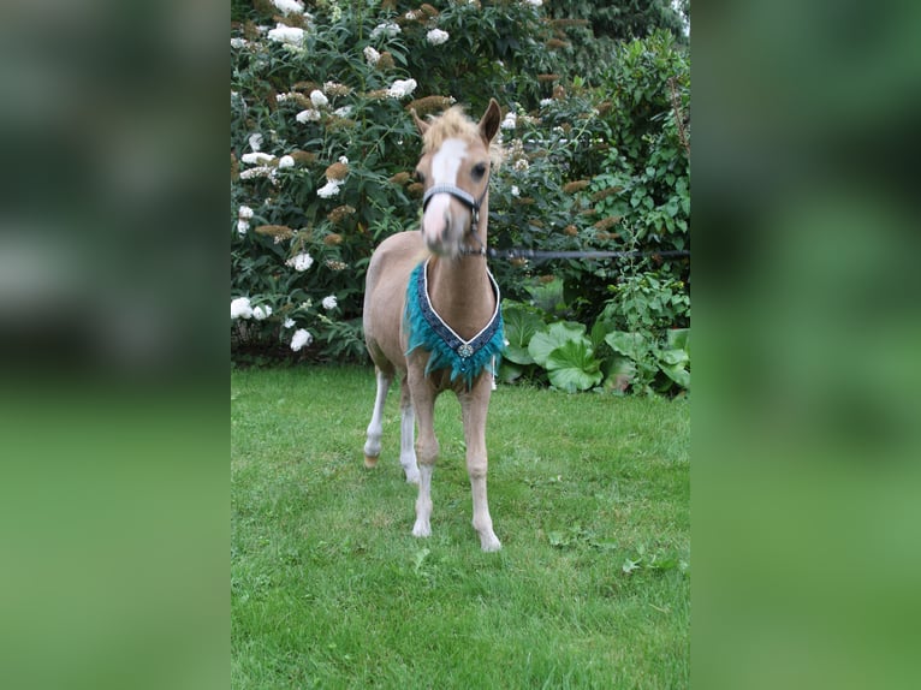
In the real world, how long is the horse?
Roughly 1.13 m at its longest.

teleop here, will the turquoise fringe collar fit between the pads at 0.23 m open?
No.

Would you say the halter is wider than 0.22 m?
No.

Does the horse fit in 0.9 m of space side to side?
Yes.

